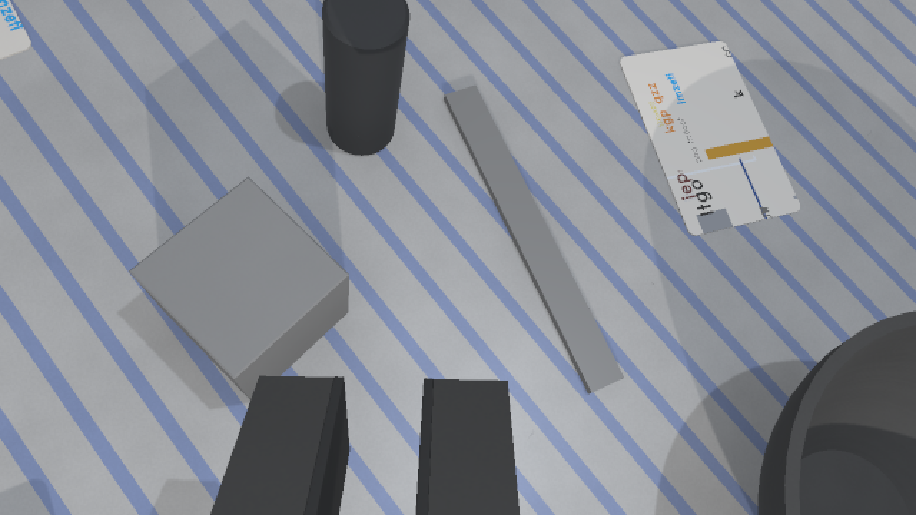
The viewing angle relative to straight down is 22 deg.
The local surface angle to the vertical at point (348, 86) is 0 deg.
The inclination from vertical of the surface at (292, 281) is 90 deg.
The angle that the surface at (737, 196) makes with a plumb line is 90 deg.
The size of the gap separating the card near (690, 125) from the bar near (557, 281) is 2.2 inches.
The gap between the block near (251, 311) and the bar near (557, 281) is 2.7 inches.
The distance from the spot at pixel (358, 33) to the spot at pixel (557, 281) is 4.5 inches.
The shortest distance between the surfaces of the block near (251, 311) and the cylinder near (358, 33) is 1.7 inches.
